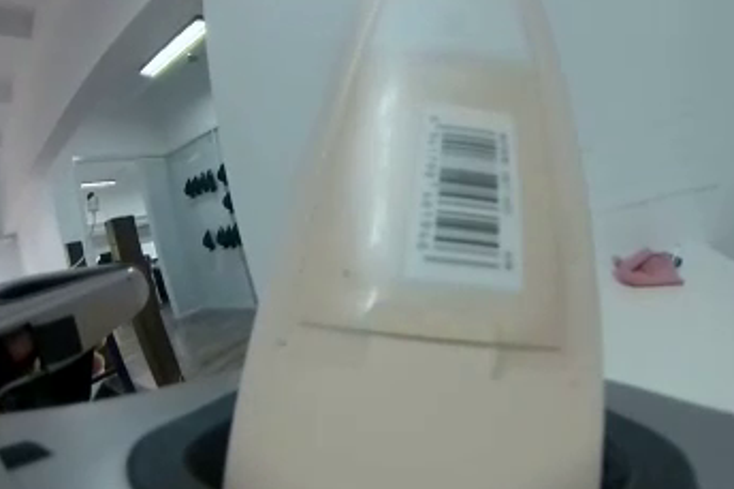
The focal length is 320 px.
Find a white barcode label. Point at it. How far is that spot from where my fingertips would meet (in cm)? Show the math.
Where the fingertips would meet: at (377, 356), depth: about 10.7 cm
White barcode label: at (468, 218), depth: about 7.7 cm
Forward = object depth - fingertip depth = 7.7 - 10.7 = -3.0 cm
Right of the fingertips: about 2.4 cm
Down from the fingertips: about -5.0 cm
Total distance = sqrt(forward^2 + right^2 + down^2) = sqrt((-3.0)^2 + 2.4^2 + (-5.0)^2) = 6.3 cm
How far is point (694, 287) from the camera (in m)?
0.485
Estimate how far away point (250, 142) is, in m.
1.023
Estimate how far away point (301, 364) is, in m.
0.061
